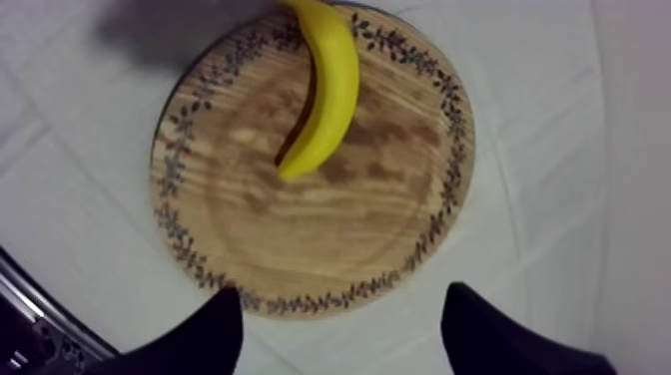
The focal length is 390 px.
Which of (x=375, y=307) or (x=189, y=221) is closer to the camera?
(x=189, y=221)

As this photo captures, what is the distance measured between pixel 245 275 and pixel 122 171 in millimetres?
153

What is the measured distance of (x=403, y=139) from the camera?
0.349m

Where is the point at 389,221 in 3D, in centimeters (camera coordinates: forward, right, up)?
(38.3, 5.5, -3.1)

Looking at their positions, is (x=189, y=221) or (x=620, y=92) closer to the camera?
(x=189, y=221)

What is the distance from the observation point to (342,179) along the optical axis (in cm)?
34.8

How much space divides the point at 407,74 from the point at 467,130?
87mm

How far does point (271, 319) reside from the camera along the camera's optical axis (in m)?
0.391

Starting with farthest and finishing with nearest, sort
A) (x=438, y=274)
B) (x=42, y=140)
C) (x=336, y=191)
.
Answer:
(x=438, y=274)
(x=336, y=191)
(x=42, y=140)

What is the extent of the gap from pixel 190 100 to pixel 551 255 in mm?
545

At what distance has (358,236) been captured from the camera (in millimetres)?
380

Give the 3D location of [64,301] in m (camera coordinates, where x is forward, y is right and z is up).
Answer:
(0.316, -0.281, -0.115)

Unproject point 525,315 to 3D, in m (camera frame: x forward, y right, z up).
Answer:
(0.584, 0.329, -0.215)

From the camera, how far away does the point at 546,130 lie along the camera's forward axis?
0.416 m

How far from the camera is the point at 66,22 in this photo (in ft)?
0.727

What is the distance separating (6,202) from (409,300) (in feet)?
1.510

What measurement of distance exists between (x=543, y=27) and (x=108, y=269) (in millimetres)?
521

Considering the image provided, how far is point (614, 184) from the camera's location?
0.497 metres

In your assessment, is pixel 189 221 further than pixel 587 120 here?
No

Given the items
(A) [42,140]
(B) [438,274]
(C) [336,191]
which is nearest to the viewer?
(A) [42,140]

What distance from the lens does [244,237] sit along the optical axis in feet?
1.126

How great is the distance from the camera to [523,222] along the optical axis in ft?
1.531

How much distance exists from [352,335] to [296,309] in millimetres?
107
